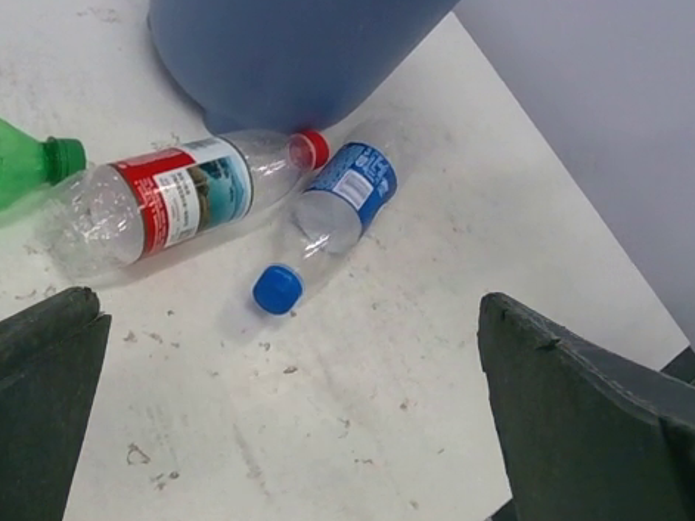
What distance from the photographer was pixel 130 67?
0.51m

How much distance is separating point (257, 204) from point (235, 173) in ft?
0.14

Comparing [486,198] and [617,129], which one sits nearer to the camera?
[486,198]

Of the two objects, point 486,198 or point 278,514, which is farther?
point 486,198

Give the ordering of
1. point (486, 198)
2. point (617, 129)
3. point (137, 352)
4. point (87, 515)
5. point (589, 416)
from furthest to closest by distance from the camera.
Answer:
1. point (617, 129)
2. point (486, 198)
3. point (137, 352)
4. point (87, 515)
5. point (589, 416)

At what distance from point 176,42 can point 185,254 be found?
0.538 feet

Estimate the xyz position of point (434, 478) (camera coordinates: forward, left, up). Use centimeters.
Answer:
(47.2, -6.2, -15.7)

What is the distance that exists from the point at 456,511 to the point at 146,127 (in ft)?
1.20

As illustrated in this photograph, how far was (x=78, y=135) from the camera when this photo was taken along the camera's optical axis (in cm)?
44.7

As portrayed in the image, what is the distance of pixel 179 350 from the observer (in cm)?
41.0

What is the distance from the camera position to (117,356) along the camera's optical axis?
38.6cm

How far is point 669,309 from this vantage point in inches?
32.00

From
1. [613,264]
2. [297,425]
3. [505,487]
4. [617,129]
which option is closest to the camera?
[297,425]

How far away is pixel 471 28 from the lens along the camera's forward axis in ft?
3.00

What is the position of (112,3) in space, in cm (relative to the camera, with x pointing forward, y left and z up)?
(52.8, 20.3, 22.2)

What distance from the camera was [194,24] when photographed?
449 millimetres

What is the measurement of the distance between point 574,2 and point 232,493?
720mm

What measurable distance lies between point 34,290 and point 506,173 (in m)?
0.53

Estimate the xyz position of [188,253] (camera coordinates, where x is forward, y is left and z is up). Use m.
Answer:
(0.449, 0.114, 0.006)

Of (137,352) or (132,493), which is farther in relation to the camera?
(137,352)

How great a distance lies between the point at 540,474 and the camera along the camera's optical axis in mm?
113

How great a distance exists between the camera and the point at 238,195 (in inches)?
16.90

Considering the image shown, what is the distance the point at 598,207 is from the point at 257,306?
0.56m
